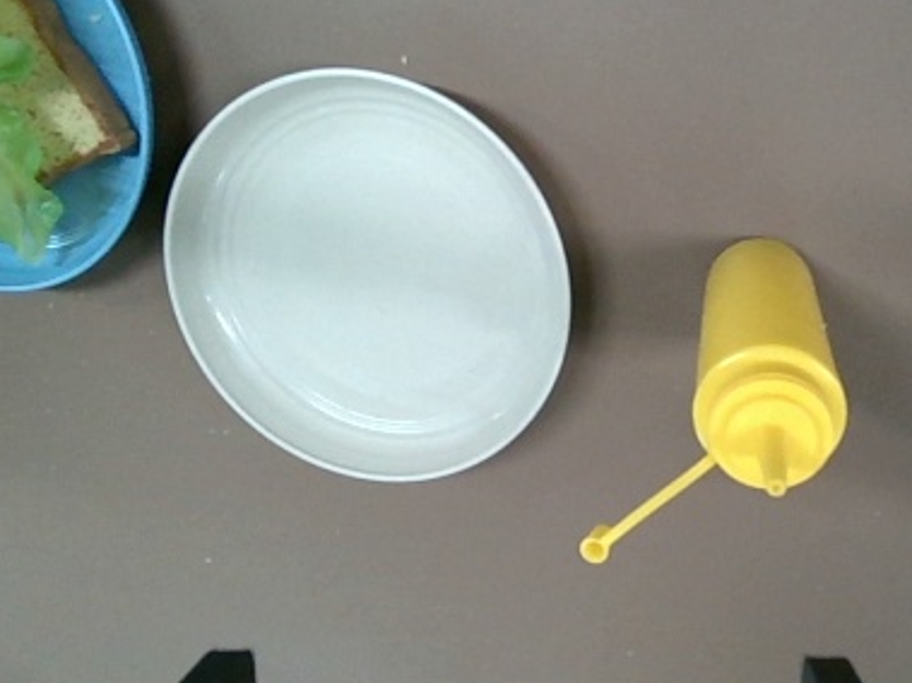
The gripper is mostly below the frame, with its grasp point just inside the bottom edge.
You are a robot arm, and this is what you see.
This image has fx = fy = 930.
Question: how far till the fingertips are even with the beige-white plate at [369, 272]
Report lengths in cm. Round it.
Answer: approximately 29 centimeters

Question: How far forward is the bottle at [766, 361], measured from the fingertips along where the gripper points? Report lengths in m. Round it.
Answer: approximately 0.13 meters

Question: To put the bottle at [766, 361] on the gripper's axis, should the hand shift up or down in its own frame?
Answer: up

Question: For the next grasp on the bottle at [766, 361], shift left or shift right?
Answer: right

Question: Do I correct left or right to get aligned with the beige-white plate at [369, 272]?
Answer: left

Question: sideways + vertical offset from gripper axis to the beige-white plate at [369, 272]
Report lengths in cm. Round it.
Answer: left 10 centimeters, up 6 centimeters

